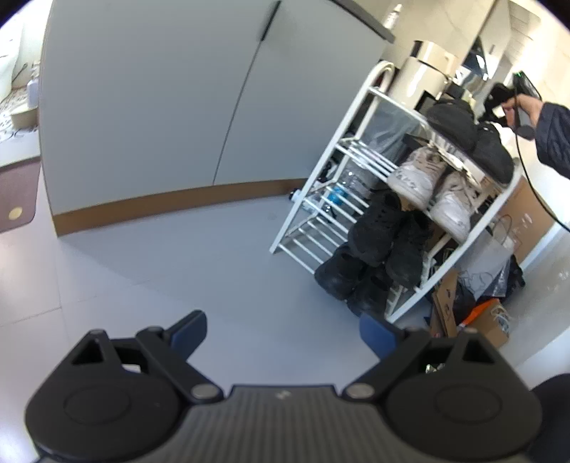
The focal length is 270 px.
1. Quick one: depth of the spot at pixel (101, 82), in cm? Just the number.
35.5
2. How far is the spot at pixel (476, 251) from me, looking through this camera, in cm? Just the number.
84.4
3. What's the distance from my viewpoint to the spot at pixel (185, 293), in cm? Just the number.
62.1
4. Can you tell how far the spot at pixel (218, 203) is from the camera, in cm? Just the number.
90.0
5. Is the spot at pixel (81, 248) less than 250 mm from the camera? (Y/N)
N
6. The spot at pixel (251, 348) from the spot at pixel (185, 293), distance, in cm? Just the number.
21.2
